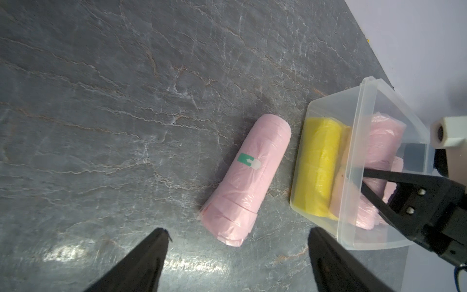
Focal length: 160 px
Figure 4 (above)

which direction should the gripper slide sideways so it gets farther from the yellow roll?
Left.

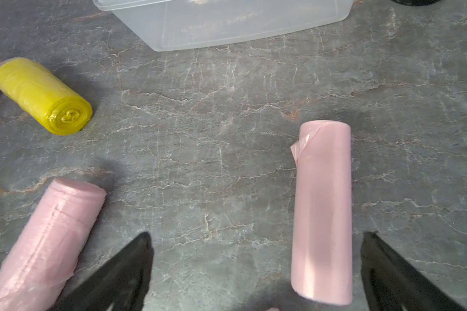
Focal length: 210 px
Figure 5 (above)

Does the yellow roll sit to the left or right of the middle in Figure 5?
Left.

